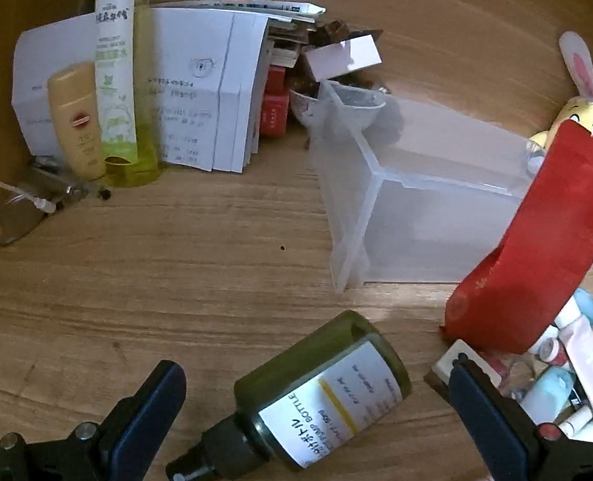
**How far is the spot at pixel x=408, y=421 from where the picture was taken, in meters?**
~0.123 meters

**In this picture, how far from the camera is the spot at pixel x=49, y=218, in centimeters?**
~19.8 centimeters

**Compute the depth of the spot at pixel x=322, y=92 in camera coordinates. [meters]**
~0.237 meters

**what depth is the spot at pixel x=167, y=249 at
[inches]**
~7.4 inches

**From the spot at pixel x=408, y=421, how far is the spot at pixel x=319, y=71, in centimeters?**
~29.7 centimeters

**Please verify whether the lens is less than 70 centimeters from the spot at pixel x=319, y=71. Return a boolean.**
true

